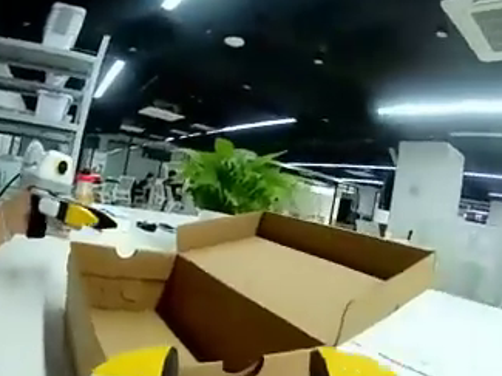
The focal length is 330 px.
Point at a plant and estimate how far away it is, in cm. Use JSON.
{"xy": [230, 181], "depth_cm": 87.5}
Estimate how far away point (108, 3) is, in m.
2.799
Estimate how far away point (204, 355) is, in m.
0.331
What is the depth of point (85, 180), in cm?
109.0
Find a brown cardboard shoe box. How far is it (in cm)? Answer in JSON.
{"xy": [258, 290], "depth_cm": 33.1}
